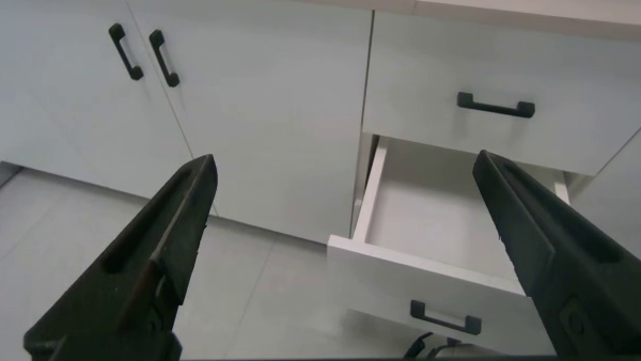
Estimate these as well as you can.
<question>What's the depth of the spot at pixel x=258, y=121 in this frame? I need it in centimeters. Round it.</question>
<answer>Along the camera's viewing axis, the spot at pixel x=258, y=121 is 65 cm out.</answer>
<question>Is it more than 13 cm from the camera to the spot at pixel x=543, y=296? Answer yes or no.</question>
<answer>No</answer>
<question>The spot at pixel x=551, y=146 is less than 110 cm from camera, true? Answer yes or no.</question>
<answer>Yes</answer>
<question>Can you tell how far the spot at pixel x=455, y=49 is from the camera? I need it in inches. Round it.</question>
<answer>The spot at pixel x=455, y=49 has a depth from the camera of 18 in.</answer>
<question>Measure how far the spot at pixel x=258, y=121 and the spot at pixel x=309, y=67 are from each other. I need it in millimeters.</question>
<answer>The distance from the spot at pixel x=258, y=121 to the spot at pixel x=309, y=67 is 161 mm.</answer>
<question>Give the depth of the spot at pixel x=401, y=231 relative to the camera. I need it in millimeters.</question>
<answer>From the viewpoint of this photo, the spot at pixel x=401, y=231 is 681 mm away.</answer>
